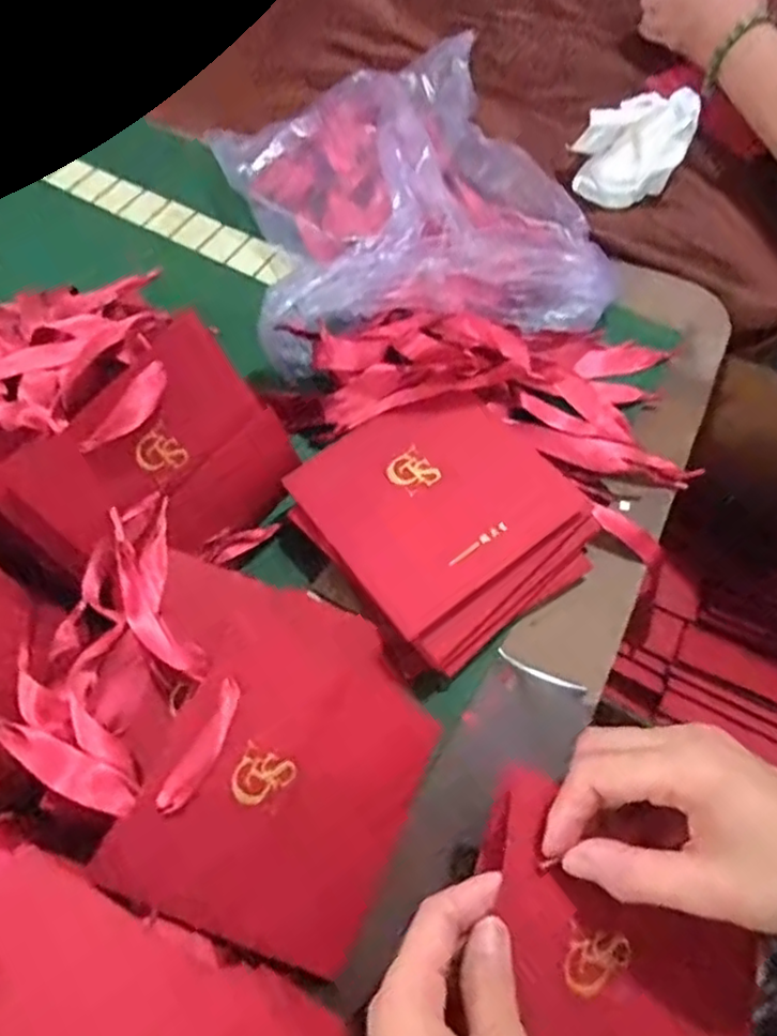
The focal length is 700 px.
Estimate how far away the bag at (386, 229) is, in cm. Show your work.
Endpoints: (258, 336), (582, 211)
Actual size ≈ 28.2 cm
Size in the image = √((582 - 258)² + (336 - 211)²) = 347 px
Depth = focal length · actual size / size in the image = 700 · 28.2 / 347 = 56.9 cm
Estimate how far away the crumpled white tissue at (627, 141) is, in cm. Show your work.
Endpoints: (570, 147), (689, 147)
Actual size ≈ 10.8 cm
Size in the image = 689 - 570 = 119 px
Depth = focal length · actual size / size in the image = 700 · 10.8 / 119 = 63.5 cm
